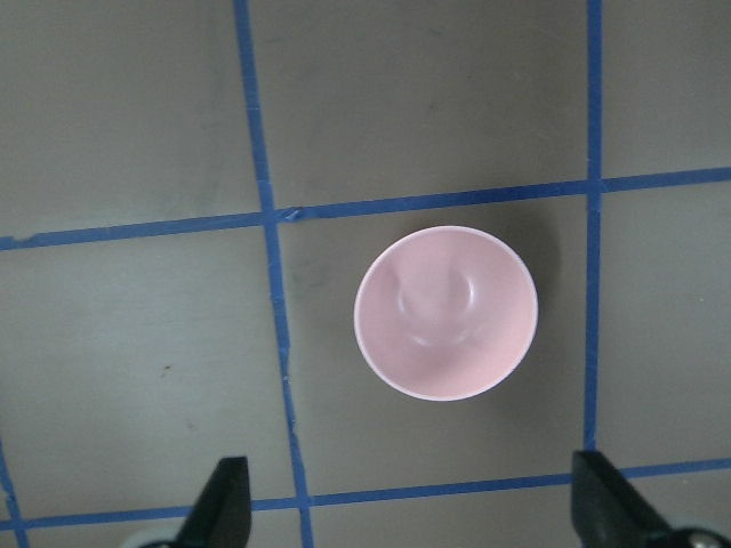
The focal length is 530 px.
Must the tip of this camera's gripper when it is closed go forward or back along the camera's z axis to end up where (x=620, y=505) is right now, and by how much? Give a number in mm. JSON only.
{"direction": "back", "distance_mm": 42}

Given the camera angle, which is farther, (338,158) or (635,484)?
(635,484)

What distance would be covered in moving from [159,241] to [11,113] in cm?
13.1

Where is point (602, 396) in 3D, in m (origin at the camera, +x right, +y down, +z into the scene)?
(0.187, 0.096, 0.420)

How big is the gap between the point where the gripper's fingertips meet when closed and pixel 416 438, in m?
0.280

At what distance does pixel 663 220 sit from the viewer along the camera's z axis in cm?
38.6

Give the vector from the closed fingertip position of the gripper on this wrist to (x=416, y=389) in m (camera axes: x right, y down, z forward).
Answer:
(0.022, 0.021, 0.204)

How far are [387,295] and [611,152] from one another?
0.188 metres

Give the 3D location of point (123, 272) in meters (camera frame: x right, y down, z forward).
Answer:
(-0.181, -0.003, 0.394)

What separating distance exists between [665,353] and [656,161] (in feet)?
0.486

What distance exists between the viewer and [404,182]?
38.0 cm

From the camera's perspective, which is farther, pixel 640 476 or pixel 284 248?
pixel 640 476

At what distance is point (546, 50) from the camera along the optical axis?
0.359 metres

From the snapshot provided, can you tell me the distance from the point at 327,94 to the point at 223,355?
0.688ft

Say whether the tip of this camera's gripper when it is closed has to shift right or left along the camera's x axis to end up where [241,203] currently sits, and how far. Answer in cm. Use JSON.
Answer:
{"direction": "left", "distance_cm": 10.3}

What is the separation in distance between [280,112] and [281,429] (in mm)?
244

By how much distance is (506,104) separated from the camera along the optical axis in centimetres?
36.7

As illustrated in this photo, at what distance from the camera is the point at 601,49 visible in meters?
0.359

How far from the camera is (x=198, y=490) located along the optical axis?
1.438 feet

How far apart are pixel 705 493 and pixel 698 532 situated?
42.0cm

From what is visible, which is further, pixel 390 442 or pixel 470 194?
pixel 390 442

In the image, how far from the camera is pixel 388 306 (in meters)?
0.388

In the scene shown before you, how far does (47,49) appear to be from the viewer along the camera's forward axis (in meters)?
0.358

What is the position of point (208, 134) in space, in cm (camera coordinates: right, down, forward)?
(-11.1, -9.9, 37.1)

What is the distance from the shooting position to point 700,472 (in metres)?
0.436
